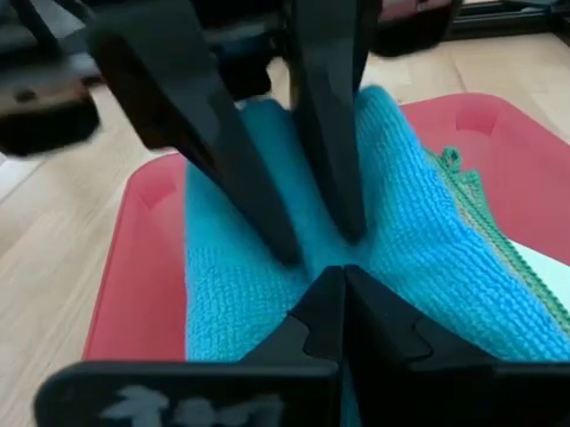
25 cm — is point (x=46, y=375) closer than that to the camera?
Yep

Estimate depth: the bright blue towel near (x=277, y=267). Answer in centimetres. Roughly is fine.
11 cm

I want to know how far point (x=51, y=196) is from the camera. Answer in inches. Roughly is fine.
11 in

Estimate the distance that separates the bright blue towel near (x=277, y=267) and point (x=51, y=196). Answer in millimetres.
230 mm

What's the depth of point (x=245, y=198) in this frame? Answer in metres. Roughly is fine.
0.10 m

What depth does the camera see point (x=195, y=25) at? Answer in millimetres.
102 mm

